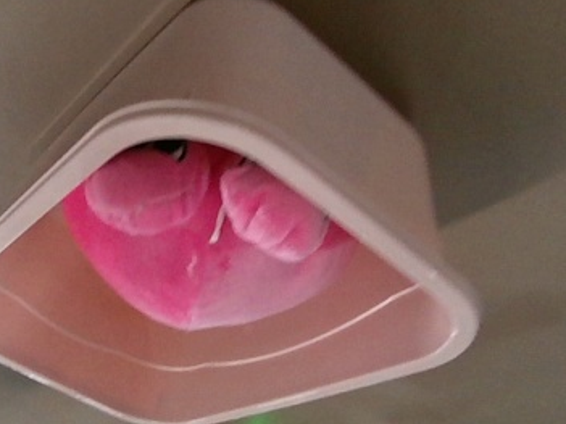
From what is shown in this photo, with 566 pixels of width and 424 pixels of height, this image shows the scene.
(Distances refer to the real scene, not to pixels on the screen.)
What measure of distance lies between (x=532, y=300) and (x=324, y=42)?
31.4 cm

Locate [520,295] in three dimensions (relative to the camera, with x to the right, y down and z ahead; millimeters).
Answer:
(198, 71, 557)

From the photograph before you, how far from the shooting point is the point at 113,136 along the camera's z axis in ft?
0.873

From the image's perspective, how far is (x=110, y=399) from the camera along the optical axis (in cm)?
53.1

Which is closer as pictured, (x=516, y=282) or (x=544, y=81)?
(x=544, y=81)

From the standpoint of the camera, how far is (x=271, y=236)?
1.086 ft

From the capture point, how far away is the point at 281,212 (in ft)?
1.062

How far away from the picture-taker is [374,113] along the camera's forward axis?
0.363 meters

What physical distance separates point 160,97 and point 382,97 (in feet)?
0.604

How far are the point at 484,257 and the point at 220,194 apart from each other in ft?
0.886

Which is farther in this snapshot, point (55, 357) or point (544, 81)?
point (55, 357)

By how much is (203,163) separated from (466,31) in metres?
0.166

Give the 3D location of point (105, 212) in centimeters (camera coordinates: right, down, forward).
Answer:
(-9.8, 0.0, 33.4)

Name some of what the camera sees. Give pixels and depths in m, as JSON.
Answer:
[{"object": "toy", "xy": [208, 234], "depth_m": 0.352}, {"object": "tub", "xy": [321, 73], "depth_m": 0.335}]

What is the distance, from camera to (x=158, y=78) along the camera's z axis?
11.43 inches

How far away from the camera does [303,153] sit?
0.882ft

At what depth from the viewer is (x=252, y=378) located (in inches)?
18.91
